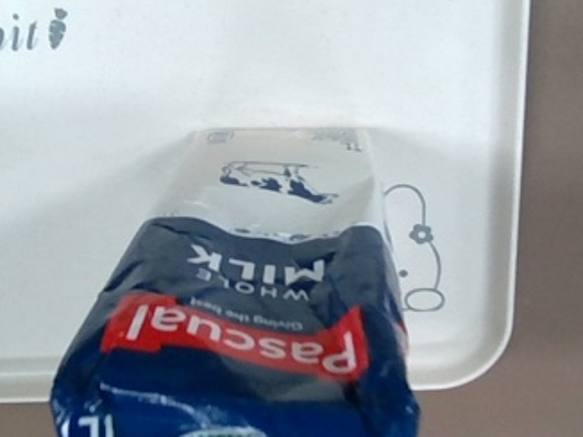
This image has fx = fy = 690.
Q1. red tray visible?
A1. no

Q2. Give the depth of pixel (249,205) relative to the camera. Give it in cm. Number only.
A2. 20.5

